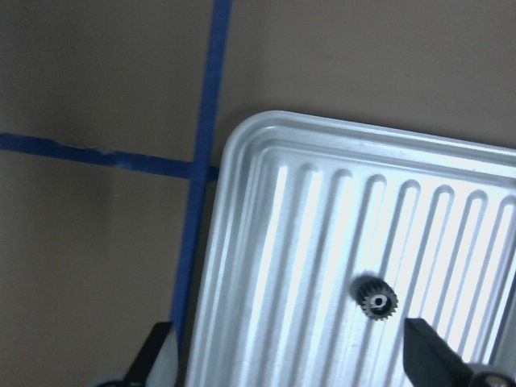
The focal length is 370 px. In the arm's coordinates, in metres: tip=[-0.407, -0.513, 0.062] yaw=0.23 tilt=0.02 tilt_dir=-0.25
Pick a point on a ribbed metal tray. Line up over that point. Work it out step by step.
Ribbed metal tray: pixel (326, 201)
Going straight down, the gripper lands at: (278, 280)
Offset right in the image ≈ 0.029 m
Offset up in the image ≈ 0.048 m
Image right, in the arm's axes = (cos(yaw), sin(yaw)) = (cos(0.23), sin(0.23)) = (0.974, 0.228)
Image up, in the arm's axes = (-sin(yaw), cos(yaw)) = (-0.228, 0.974)
Move = offset right × image right + offset up × image up = 0.029 × (0.974, 0.228) + 0.048 × (-0.228, 0.974) = (0.017, 0.053) m
Target = tip + move = (-0.407, -0.513) + (0.017, 0.053) = (-0.390, -0.460) m
Distance to move = √(0.017² + 0.053²) = 0.056 m
Already lined up (within 0.02 m)? 0.056 ≥ 0.02, so no
